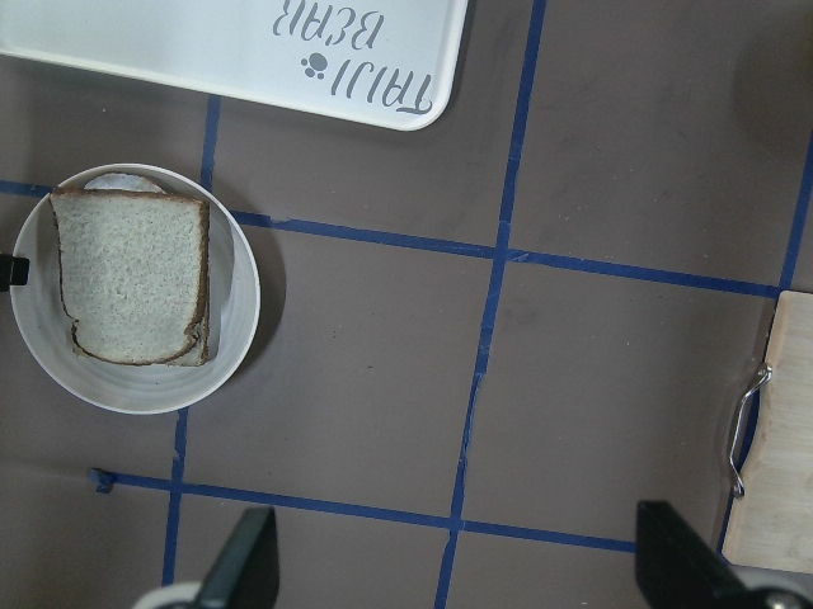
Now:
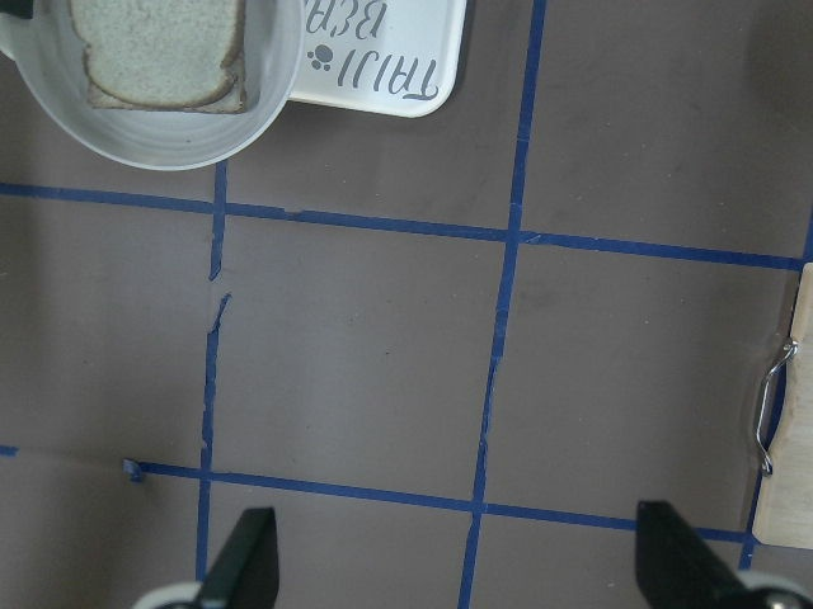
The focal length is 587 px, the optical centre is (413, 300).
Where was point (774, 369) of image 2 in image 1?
[748, 394]
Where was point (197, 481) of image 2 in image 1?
[167, 493]
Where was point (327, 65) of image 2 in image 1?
[320, 73]
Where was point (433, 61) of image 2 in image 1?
[429, 76]
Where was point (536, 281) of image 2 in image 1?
[522, 299]
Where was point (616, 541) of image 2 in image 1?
[590, 559]
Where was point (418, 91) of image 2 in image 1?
[412, 105]
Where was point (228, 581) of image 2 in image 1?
on the gripper
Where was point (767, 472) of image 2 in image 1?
[739, 494]
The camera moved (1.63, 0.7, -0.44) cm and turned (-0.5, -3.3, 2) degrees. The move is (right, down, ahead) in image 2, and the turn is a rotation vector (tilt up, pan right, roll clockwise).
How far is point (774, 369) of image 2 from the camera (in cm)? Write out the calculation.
In image 1: (748, 394)
Lens distortion: small
With the camera's turn undone = (748, 394) rotated by (0.5, 3.3, -2) degrees = (797, 379)
Shift in x = 797 - 774 = 23 px
Pixels from centre = 797 - 413 = 384 px
Depth = (focal length × move right - pixels from centre × move ahead) / shift = (587 × 1.63 - 384 × (-0.44)) / 23 = (956.81 - (-168.96)) / 23 = 1125.77 / 23 = 48.9 cm
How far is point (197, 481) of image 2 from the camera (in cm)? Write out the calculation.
In image 1: (167, 493)
Lens distortion: small
With the camera's turn undone = (167, 493) rotated by (0.5, 3.3, -2) degrees = (213, 491)
Shift in x = 213 - 197 = 16 px
Pixels from centre = 213 - 413 = -200 px
Depth = (focal length × move right - pixels from centre × move ahead) / shift = (587 × 1.63 - (-200) × (-0.44)) / 16 = (956.81 - 88) / 16 = 868.81 / 16 = 54.3 cm
